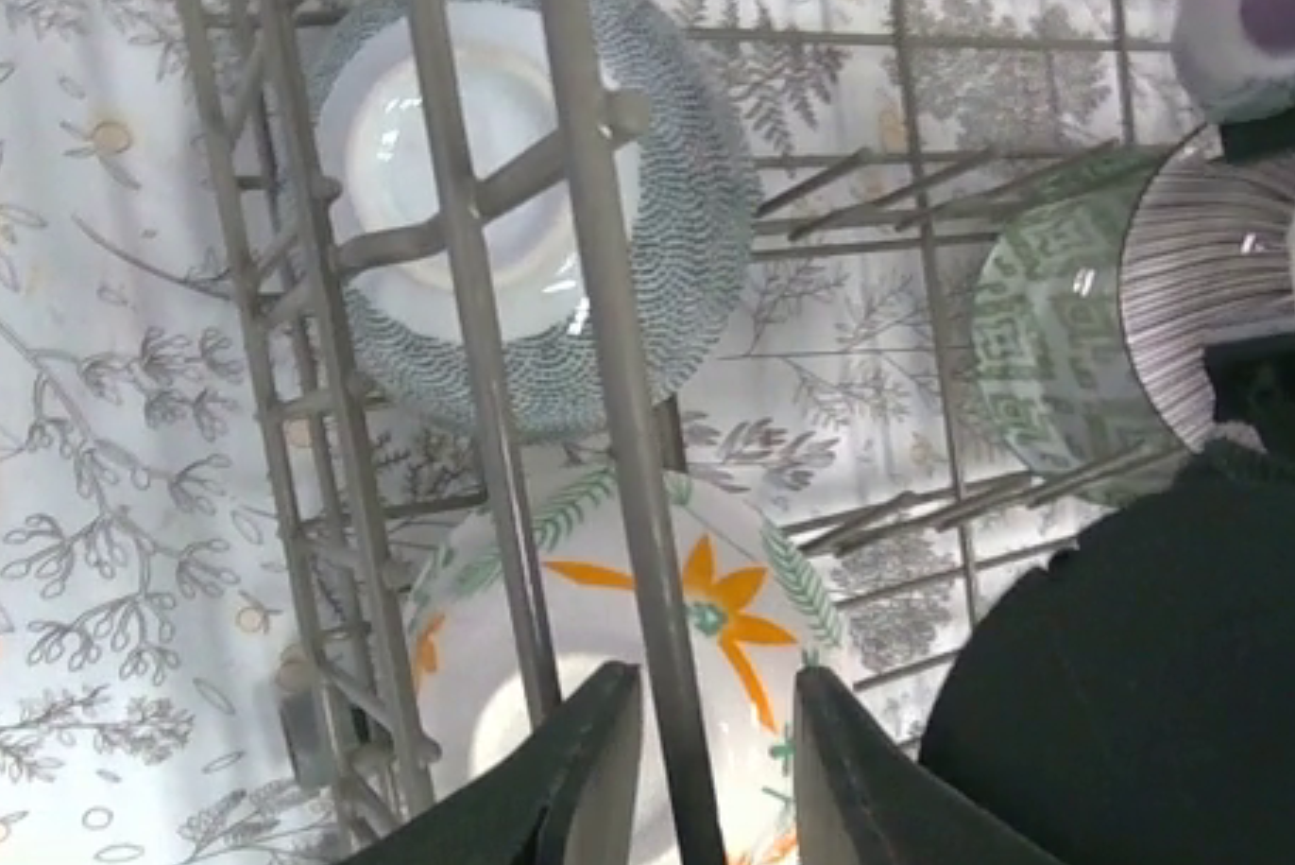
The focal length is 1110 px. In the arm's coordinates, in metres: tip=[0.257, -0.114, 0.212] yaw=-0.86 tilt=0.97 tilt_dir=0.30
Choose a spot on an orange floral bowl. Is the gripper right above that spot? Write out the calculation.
Orange floral bowl: at (763, 616)
Going straight down, the gripper lands at: (457, 605)
Error right in the picture ≈ 0.063 m
Error up in the picture ≈ -0.003 m
Picture right, in the arm's axes = (cos(yaw), sin(yaw)) = (cos(-0.86), sin(-0.86)) = (0.652, -0.758)
Picture up, in the arm's axes = (-sin(yaw), cos(yaw)) = (0.758, 0.652)
Move = error right · picture right + error up · picture up = 0.063 · (0.652, -0.758) + (-0.003) · (0.758, 0.652) = (0.039, -0.050) m
New position = tip + move = (0.257, -0.114) + (0.039, -0.050) = (0.296, -0.164) m
Distance to move = √(0.039² + (-0.050)²) = 0.063 m
Lined up (within 0.02 m)? 0.063 ≥ 0.02, so no
